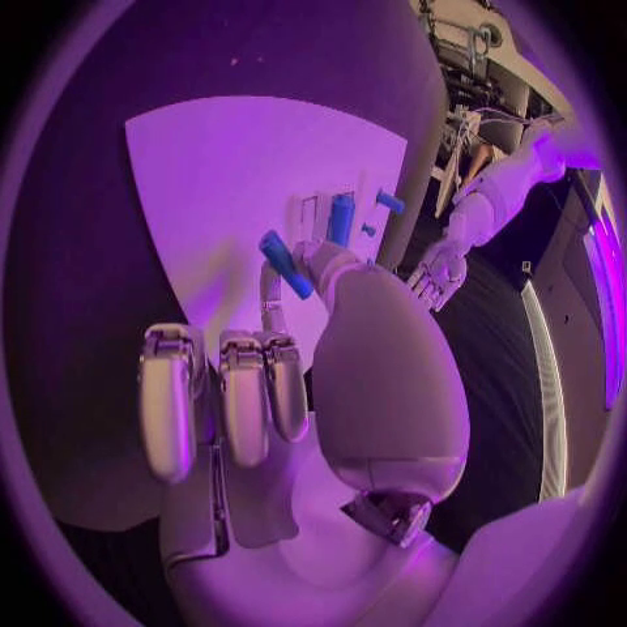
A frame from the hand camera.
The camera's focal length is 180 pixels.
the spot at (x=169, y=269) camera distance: 9 cm
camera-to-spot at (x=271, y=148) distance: 11 cm
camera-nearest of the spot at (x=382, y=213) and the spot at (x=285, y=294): The spot at (x=285, y=294)
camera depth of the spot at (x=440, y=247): 36 cm
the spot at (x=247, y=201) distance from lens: 12 cm
